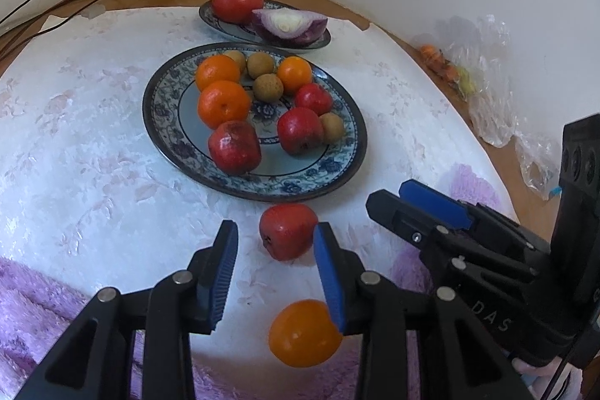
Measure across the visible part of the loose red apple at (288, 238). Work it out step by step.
Real span: about 3.0 cm
Endpoints: (288, 203), (288, 261)
Span in pixels = 261 - 203 = 58 px
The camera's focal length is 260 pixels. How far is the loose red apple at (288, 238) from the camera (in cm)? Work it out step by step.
Distance = focal length * real span / span in pixels = 260 * 3.0 / 58 = 13.4 cm
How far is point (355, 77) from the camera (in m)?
0.292
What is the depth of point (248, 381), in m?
0.094
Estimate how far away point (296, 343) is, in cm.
9.1
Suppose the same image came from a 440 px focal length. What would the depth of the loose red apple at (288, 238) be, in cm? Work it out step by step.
Distance = focal length * real span / span in pixels = 440 * 3.0 / 58 = 22.8 cm
